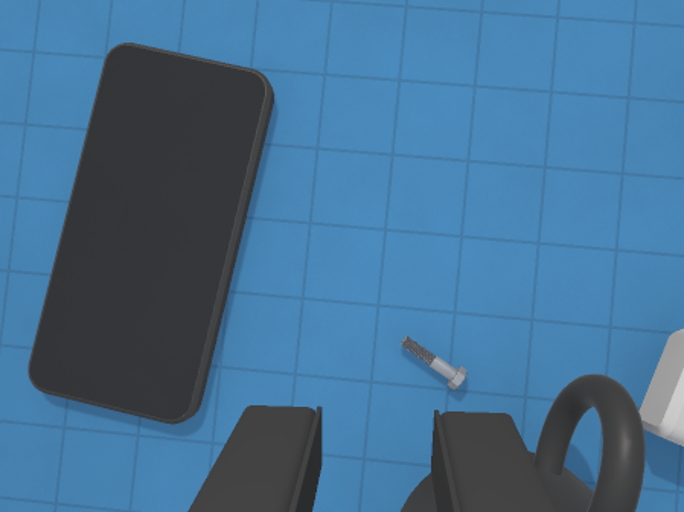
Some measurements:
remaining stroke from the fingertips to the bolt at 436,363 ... 9.4 centimeters
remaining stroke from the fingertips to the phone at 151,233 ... 10.8 centimeters
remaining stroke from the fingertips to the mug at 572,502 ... 3.9 centimeters
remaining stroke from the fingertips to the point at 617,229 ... 11.4 centimeters
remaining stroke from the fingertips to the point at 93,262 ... 10.5 centimeters
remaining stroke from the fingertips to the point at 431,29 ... 13.8 centimeters
